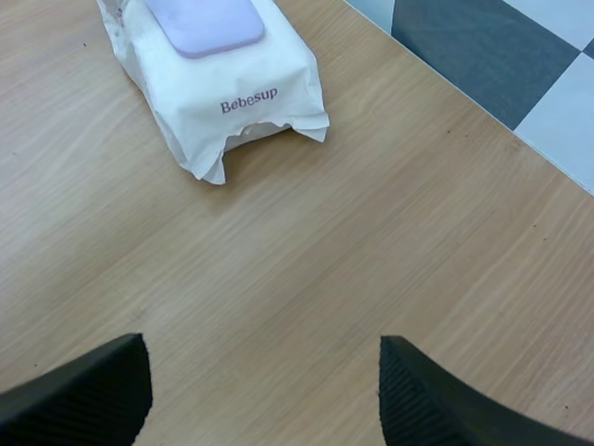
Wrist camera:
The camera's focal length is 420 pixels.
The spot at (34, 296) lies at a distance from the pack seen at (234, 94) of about 19.2 centimeters.
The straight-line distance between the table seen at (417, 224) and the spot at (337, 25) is 21.1 centimeters.
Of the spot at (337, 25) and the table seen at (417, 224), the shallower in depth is the table seen at (417, 224).
